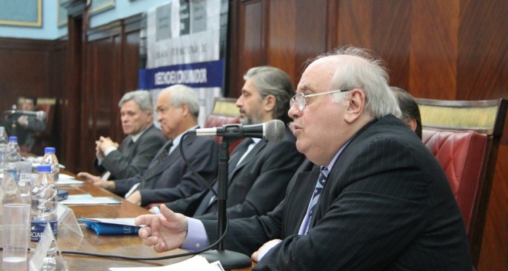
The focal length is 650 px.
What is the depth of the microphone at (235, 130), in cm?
173.5
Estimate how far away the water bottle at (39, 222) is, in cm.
213.7
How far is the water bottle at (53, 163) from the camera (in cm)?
301.0
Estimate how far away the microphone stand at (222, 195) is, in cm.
176.5
